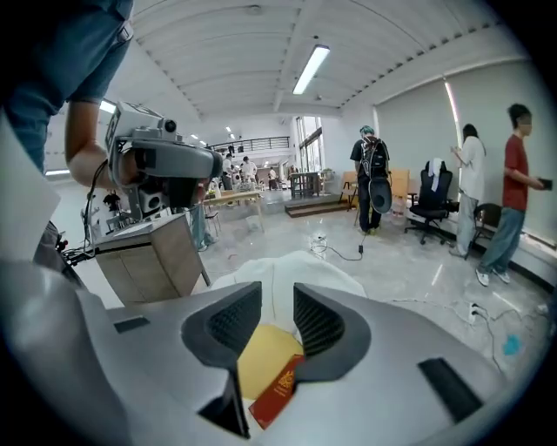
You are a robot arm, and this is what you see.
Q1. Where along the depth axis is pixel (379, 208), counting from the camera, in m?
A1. 1.392

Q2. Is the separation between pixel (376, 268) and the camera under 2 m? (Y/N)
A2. Y

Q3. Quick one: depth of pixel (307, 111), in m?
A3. 2.727

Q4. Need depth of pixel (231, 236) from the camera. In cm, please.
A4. 227.0

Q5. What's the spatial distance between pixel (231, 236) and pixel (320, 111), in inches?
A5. 146.5

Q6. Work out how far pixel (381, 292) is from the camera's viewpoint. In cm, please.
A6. 82.6

